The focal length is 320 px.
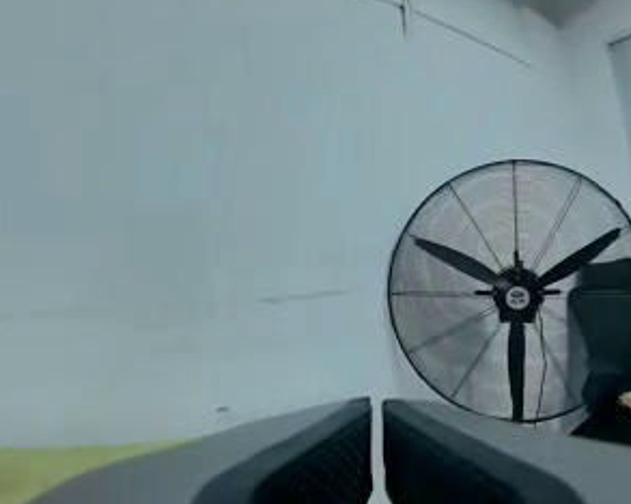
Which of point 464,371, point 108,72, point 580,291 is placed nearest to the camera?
point 108,72

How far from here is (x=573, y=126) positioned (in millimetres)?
1451

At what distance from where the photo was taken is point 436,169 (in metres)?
1.083

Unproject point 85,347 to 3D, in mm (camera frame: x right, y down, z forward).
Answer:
(-568, 235, 725)

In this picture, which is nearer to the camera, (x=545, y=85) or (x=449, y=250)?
(x=449, y=250)

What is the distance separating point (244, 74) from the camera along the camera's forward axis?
0.868 meters

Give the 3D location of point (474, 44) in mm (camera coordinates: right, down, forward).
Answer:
(699, -958, 1197)

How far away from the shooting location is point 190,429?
797 mm

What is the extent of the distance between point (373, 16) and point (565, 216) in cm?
97.2

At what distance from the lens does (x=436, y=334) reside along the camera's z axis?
956 mm

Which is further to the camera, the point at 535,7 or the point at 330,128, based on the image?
the point at 535,7

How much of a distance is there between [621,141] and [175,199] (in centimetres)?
220.2

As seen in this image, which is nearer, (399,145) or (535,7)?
(399,145)

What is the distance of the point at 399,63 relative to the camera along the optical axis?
1.048 metres

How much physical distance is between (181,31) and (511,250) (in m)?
1.150

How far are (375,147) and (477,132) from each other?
511mm

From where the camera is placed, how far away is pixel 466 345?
0.915 m

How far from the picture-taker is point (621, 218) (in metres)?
0.648

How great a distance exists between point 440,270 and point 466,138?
581 millimetres

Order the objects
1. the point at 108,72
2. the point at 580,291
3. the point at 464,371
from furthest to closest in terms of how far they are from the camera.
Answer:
1. the point at 580,291
2. the point at 464,371
3. the point at 108,72

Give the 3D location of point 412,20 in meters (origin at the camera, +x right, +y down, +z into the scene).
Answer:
(0.358, -0.930, 1.078)

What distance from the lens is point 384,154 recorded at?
1.014 meters

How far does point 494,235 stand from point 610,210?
1.137 feet
